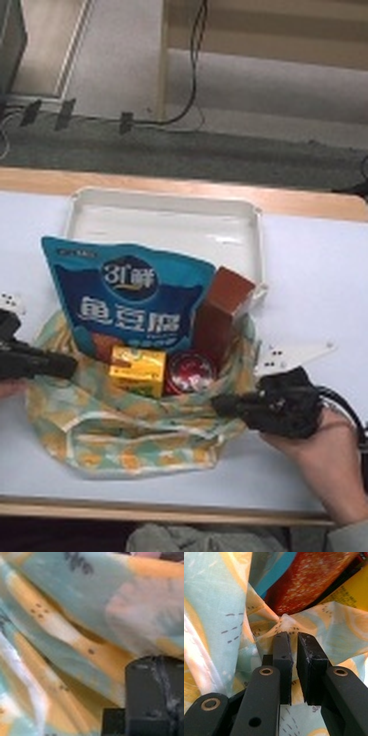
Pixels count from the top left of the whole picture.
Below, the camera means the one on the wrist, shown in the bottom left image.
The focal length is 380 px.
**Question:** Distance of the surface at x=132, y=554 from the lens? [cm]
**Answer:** 9.4

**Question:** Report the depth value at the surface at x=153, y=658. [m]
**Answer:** 0.094

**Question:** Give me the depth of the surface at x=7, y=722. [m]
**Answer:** 0.165

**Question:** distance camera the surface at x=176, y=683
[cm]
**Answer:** 8.3

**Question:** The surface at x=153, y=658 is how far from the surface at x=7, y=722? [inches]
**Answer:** 3.7

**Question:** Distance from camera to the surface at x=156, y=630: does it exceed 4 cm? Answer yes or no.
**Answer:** yes

